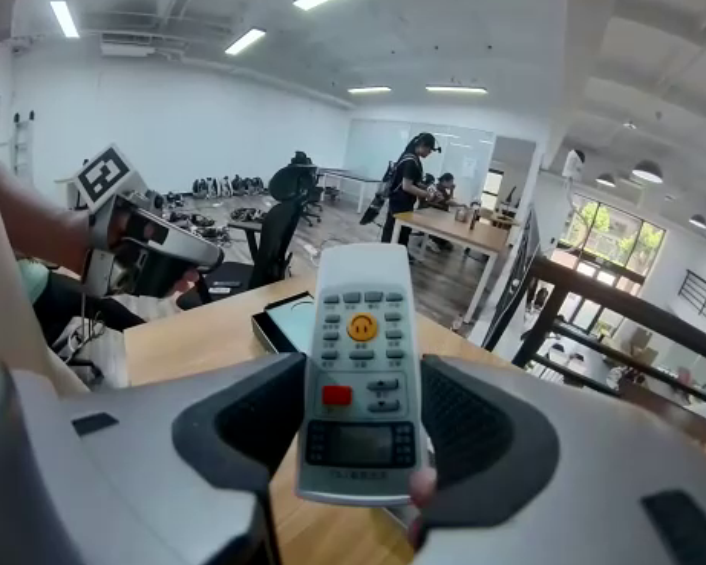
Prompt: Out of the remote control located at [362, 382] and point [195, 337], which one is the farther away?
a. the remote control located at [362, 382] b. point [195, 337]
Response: b. point [195, 337]

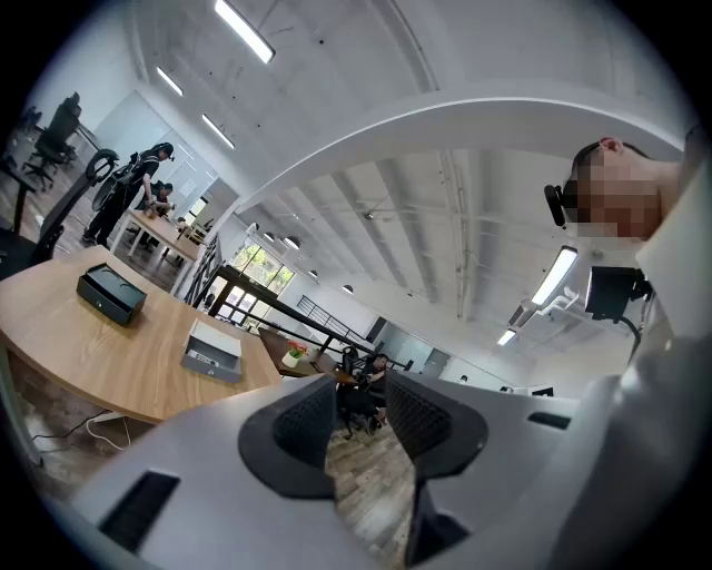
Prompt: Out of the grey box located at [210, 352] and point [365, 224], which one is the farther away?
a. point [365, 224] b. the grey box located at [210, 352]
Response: a. point [365, 224]

